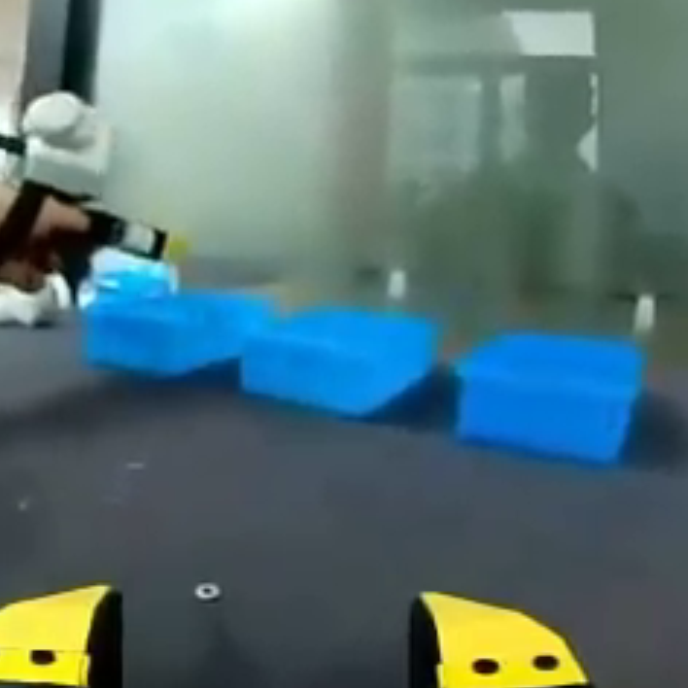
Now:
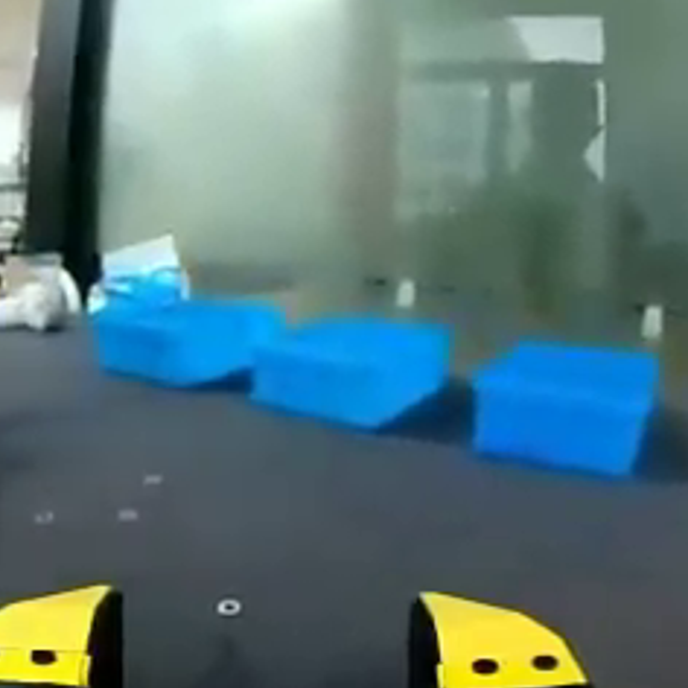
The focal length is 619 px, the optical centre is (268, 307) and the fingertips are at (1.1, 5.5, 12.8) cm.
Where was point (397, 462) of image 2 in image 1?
[383, 451]
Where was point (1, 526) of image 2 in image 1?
out of view
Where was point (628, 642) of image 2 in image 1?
[615, 630]
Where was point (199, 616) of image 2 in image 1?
[182, 603]
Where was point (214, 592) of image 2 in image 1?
[195, 579]
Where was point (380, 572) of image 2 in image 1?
[368, 563]
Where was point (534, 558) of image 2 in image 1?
[523, 548]
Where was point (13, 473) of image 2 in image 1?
[6, 470]
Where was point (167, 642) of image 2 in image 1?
[163, 639]
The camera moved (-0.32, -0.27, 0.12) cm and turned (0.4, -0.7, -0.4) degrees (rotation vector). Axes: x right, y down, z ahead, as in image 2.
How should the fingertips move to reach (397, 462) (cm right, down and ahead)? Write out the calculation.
Match in image 1: (383, 451)
Lens distortion: small
Corrected for the turn = (383, 451) rotated by (-0.4, 0.7, 0.4) degrees = (390, 457)
Shift in x = 390 − 397 = -7 px, too small to triangulate
Depth ≈ 37.1 cm
Right of the camera ≈ 8.0 cm
Down from the camera ≈ 9.6 cm
From the fingertips = (right, down, depth) − fingertips = (8.0, 9.6, 37.1) − (1.1, 5.5, 12.8) = (6.9, 4.1, 24.3) cm
If I closed now, would that point be between the fingertips? no
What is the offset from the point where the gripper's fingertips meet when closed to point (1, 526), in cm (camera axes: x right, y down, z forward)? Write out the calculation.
Match in image 1: out of view, so can't triangulate
Depth ≈ 25.9 cm
Right of the camera ≈ -12.6 cm
Down from the camera ≈ 10.3 cm
From the fingertips = (right, down, depth) − fingertips = (-12.6, 10.3, 25.9) − (1.1, 5.5, 12.8) = (-13.7, 4.8, 13.1) cm
If I closed now, would that point be between the fingertips? no
